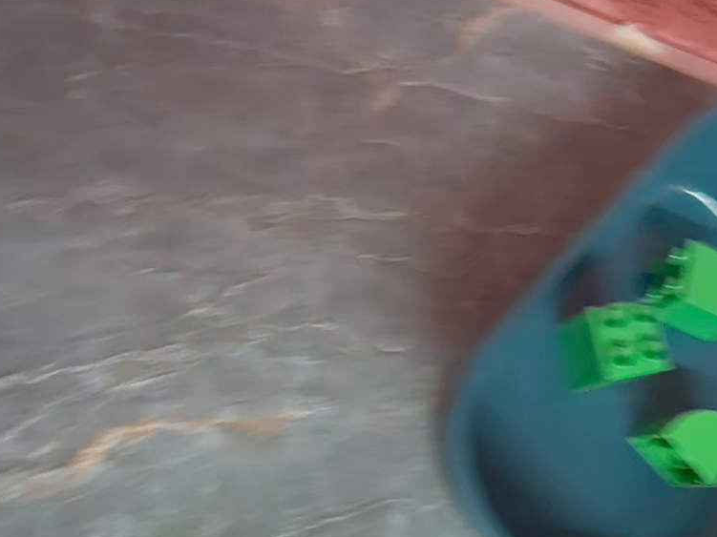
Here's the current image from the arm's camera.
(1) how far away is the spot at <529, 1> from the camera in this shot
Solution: The depth is 375 mm.
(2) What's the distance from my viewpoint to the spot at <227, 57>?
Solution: It's roughly 334 mm from the lens.
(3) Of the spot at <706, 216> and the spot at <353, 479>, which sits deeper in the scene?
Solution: That's the spot at <706, 216>.
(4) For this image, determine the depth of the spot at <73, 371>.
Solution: Its depth is about 283 mm.
